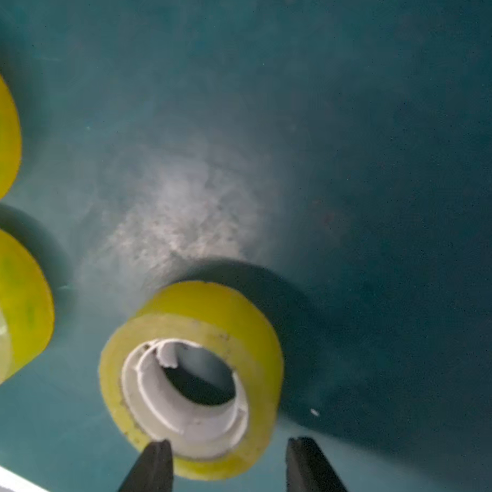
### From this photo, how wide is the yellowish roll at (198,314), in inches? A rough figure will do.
2 in.

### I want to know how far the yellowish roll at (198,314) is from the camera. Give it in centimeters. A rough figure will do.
9 cm.

